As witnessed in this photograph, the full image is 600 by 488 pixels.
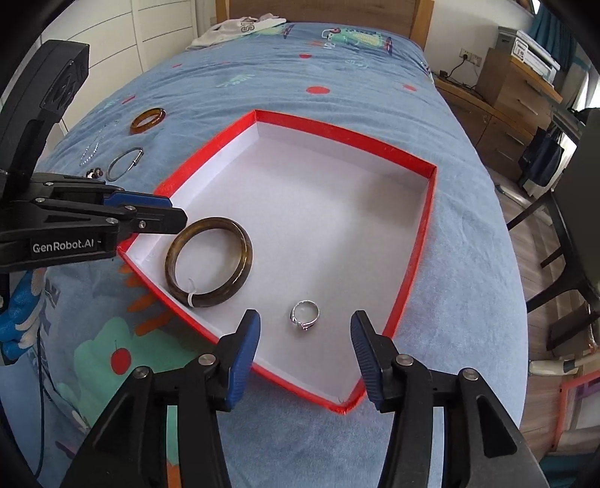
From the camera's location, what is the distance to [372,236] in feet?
0.593

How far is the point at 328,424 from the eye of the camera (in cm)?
11.1

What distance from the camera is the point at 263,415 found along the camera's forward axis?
11.4 cm

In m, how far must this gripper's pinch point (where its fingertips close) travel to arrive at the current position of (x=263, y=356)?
0.041

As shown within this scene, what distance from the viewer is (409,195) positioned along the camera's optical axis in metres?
0.198

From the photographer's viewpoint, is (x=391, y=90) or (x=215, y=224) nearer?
(x=215, y=224)

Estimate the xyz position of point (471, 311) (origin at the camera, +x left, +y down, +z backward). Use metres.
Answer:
(-0.136, 0.045, -0.150)

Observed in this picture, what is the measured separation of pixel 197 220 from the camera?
19.1cm

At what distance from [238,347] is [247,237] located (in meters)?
0.107

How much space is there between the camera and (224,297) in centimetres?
15.2

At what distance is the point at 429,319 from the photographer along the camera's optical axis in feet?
0.480

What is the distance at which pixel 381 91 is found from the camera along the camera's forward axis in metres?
0.388

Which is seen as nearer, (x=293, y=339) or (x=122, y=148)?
(x=293, y=339)

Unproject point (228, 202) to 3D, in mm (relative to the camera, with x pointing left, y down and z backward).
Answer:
(71, -50, -201)

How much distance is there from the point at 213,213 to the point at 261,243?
58 millimetres

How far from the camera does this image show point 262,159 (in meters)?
0.229

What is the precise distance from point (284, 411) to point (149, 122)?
0.453 m

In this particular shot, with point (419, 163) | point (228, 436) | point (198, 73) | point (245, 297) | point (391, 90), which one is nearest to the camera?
point (228, 436)

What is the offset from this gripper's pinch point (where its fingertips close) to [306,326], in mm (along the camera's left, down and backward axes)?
(0, 9, -17)

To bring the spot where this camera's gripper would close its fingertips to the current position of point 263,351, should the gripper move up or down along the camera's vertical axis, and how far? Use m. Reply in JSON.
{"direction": "down", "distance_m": 0.026}

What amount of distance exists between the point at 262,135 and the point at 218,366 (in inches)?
9.84

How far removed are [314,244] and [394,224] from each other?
71 millimetres

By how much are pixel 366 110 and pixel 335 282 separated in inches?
11.74

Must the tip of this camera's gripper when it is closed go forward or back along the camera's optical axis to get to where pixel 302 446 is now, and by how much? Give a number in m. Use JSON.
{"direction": "back", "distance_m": 0.026}

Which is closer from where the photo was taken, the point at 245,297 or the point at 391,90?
the point at 245,297

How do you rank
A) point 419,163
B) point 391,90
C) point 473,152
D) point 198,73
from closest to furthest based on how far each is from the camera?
point 419,163, point 473,152, point 391,90, point 198,73

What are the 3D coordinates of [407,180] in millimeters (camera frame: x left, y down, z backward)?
(-97, -72, -197)
